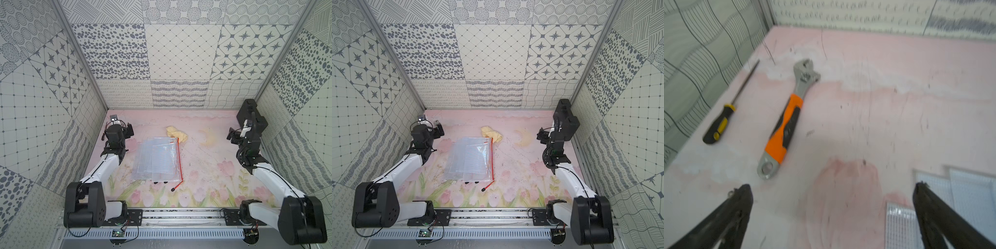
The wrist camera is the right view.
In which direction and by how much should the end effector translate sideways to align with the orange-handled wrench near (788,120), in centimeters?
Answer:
Looks like 6.2cm left.
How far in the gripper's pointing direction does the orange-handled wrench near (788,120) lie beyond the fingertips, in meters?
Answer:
0.132m along the approach axis.
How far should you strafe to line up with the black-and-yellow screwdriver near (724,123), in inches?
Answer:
Maybe 6.2in left.
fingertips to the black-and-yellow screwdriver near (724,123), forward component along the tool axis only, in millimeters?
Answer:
I'd say 137mm.
